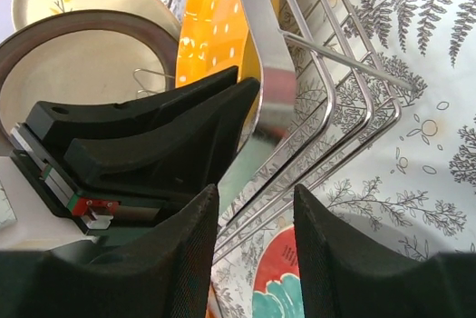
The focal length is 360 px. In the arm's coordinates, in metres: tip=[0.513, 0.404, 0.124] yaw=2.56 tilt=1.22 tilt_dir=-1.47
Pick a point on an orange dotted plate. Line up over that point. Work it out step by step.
Orange dotted plate: at (215, 38)
Going straight down, the gripper lands at: (412, 176)
Error right in the image ≈ -0.194 m
Error up in the image ≈ 0.113 m
Image right, in the arm's axes = (cos(yaw), sin(yaw)) = (cos(2.56), sin(2.56)) = (-0.836, 0.549)
Image up, in the arm's axes = (-sin(yaw), cos(yaw)) = (-0.549, -0.836)
Move = error right × image right + error up × image up = -0.194 × (-0.836, 0.549) + 0.113 × (-0.549, -0.836) = (0.100, -0.201) m
Goal = tip + move = (0.513, 0.404) + (0.100, -0.201) = (0.613, 0.203) m
Length of the move = √(0.100² + (-0.201)²) = 0.225 m
Lined up already (within 0.02 m)? 0.225 ≥ 0.02, so no
